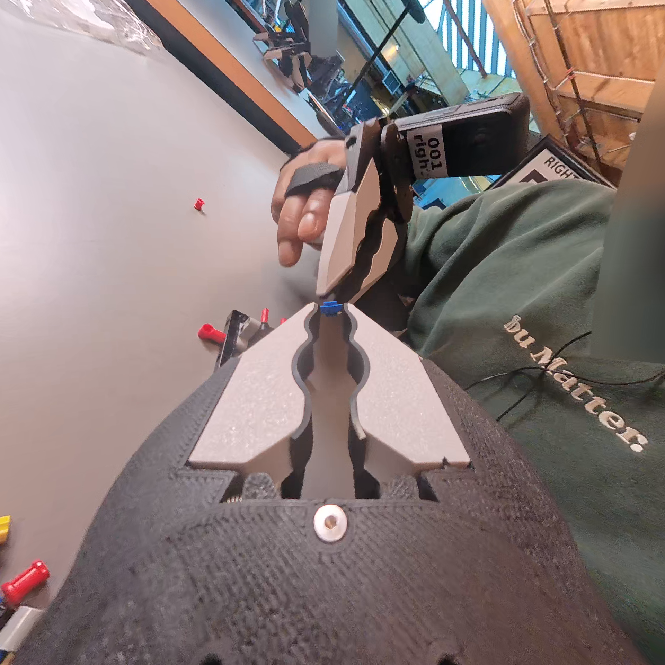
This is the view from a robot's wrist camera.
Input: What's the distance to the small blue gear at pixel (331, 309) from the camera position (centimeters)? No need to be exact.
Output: About 15 centimeters from the camera.
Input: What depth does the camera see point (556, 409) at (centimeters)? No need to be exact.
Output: It's roughly 22 centimeters from the lens.
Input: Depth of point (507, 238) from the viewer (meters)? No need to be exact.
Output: Roughly 0.33 meters from the viewpoint.
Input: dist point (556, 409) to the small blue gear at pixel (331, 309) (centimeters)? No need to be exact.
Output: About 21 centimeters apart.
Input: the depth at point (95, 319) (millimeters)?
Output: Roughly 144 millimeters from the viewpoint.
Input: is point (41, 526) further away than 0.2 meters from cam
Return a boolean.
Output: false
